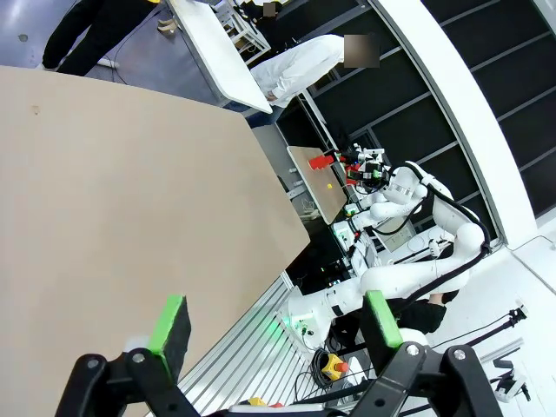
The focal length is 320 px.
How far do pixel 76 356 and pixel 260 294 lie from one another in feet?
1.58

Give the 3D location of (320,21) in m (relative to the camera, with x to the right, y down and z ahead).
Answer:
(0.564, -2.517, 3.577)

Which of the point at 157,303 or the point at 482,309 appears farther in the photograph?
the point at 482,309

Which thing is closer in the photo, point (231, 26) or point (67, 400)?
point (67, 400)

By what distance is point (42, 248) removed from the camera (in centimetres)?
32.6

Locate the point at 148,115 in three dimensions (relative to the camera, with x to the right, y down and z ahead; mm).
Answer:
(-297, -224, 662)

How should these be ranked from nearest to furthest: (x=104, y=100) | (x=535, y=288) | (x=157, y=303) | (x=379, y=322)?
(x=379, y=322) → (x=157, y=303) → (x=104, y=100) → (x=535, y=288)

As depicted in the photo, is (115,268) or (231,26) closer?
(115,268)

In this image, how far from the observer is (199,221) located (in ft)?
2.17

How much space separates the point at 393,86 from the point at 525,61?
2014 mm

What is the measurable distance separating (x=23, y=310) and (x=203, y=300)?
0.34 m

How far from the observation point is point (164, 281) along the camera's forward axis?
0.50m

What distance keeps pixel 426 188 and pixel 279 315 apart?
0.67 metres

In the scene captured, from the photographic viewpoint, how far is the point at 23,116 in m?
0.36

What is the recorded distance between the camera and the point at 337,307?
3.341 ft

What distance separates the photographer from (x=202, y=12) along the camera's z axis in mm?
1530

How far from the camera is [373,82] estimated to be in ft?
12.41

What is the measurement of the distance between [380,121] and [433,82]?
900 millimetres

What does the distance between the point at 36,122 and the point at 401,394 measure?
55.0 centimetres

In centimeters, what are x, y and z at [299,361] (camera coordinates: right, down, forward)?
(7.6, 50.6, 99.4)

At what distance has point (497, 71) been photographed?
310.7cm

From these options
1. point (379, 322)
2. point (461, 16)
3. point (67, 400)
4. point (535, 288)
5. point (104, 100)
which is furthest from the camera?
point (461, 16)

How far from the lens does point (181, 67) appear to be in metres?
2.86
